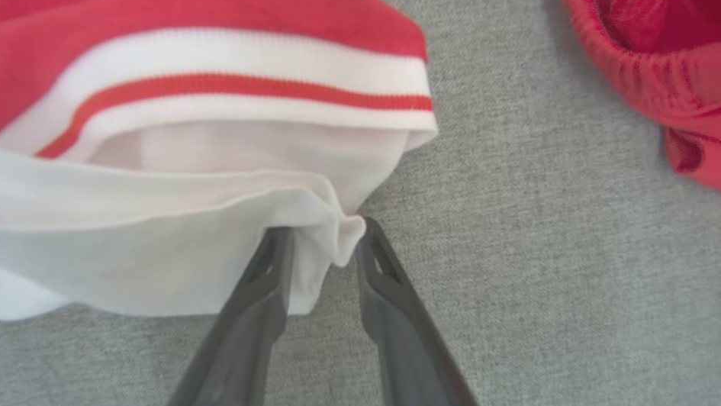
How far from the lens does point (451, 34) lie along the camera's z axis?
0.361 ft

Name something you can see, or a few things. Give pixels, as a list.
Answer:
- white sleeve (77, 243)

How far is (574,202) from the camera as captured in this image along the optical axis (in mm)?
114

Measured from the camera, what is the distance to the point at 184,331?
105mm

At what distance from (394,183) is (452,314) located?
0.044m

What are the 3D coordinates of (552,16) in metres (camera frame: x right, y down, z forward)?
(0.056, -0.055, 0.112)

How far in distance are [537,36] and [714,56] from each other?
44 mm

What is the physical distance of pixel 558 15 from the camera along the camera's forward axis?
11.2 cm

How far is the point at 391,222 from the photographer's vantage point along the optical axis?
0.110m

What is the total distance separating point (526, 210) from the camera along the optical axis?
0.113 meters

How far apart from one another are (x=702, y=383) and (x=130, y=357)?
0.184 meters

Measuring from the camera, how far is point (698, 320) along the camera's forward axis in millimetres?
120

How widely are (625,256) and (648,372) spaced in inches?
1.58

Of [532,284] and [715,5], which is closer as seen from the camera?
[715,5]

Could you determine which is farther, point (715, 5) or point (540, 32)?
point (540, 32)

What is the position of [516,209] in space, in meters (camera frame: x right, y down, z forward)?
(0.046, 0.002, 0.113)

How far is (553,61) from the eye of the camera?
4.43 inches
